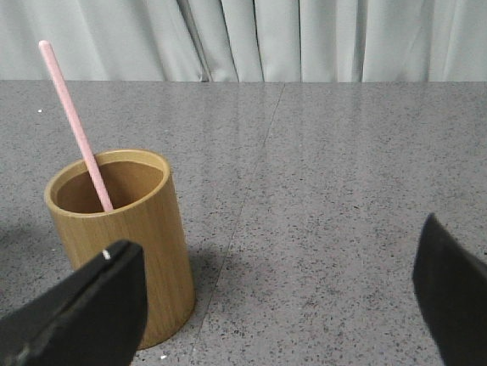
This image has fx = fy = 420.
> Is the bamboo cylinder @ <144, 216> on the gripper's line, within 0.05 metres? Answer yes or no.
No.
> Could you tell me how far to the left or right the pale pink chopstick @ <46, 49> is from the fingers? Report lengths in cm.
Left: 16.2 centimetres.
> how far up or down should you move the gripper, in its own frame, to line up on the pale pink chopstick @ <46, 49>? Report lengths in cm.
Up: 3.4 centimetres.
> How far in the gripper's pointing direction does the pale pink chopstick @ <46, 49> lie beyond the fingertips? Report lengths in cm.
Roughly 20.5 centimetres.
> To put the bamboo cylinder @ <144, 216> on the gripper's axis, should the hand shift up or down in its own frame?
Down.
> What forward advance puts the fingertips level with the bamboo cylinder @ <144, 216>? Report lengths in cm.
Roughly 13.9 centimetres.
